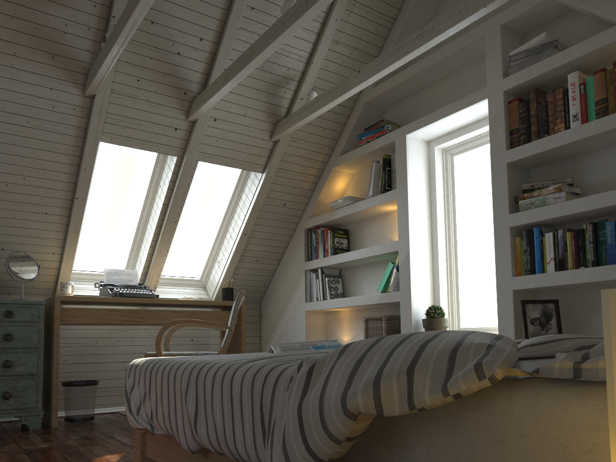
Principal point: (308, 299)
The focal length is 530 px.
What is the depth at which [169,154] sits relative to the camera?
340 cm

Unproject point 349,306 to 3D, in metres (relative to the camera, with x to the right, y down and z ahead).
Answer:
(0.29, 0.05, 3.71)

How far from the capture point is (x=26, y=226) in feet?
10.9

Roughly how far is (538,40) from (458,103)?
52cm

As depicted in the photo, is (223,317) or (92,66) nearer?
(92,66)

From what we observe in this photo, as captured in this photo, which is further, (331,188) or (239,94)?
(331,188)

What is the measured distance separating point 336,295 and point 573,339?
2681 millimetres

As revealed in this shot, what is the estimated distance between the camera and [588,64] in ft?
8.15

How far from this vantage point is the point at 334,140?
386 cm

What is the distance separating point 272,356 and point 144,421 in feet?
1.79

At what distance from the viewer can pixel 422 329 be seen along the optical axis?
3.26 metres

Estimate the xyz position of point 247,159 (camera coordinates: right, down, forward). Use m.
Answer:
(-0.42, -0.97, 3.66)

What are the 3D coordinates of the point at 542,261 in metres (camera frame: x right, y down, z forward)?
(1.14, -0.19, 2.57)

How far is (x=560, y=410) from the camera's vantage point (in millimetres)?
568

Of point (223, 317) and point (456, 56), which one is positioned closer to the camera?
point (456, 56)

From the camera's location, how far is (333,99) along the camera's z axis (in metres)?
3.05

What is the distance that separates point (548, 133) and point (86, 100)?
2457 mm

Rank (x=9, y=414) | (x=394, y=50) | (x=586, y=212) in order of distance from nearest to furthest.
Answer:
1. (x=586, y=212)
2. (x=394, y=50)
3. (x=9, y=414)

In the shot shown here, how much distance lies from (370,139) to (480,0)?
1.39m

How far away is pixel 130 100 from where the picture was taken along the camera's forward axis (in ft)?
10.0

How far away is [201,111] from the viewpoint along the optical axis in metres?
3.16

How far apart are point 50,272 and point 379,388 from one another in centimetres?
350

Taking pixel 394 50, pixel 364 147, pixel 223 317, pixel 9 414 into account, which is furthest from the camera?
pixel 223 317
